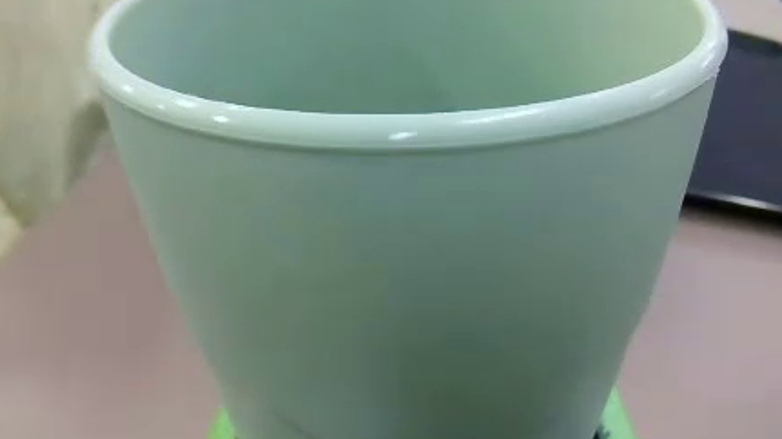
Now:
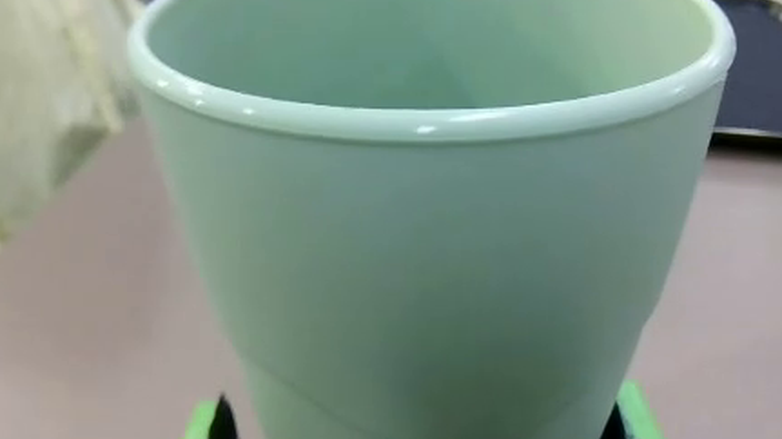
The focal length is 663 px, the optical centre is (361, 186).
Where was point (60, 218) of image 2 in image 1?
[77, 217]
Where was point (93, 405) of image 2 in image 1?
[102, 426]
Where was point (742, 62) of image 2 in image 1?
[769, 120]
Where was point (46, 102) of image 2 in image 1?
[68, 75]
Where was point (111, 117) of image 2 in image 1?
hidden
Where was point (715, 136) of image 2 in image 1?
[734, 204]
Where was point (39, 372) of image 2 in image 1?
[49, 385]
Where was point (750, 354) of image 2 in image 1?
out of view
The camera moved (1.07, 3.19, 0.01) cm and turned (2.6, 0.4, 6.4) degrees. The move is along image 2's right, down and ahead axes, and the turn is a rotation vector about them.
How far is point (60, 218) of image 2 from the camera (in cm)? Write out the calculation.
Same point in image 1: (77, 217)
Lens distortion: too large to triangulate
Depth by eye: about 34.0 cm
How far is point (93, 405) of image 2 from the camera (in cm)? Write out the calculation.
Same point in image 1: (102, 426)
Lens distortion: too large to triangulate
Depth by eye: about 22.8 cm
